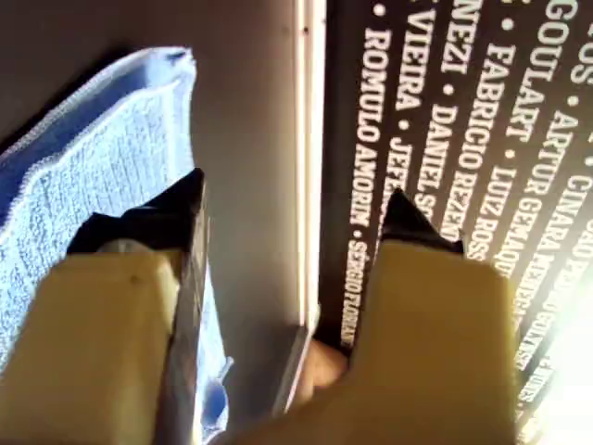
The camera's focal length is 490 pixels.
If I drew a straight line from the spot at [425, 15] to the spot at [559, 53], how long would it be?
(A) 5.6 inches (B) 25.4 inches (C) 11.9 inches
(A)
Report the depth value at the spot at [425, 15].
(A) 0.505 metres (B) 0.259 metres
(A)
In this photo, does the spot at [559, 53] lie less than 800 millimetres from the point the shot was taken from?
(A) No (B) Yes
(B)
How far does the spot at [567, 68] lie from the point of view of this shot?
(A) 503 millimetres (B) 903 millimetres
(A)
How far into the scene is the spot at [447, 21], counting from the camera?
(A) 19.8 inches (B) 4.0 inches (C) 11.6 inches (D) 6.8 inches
(A)
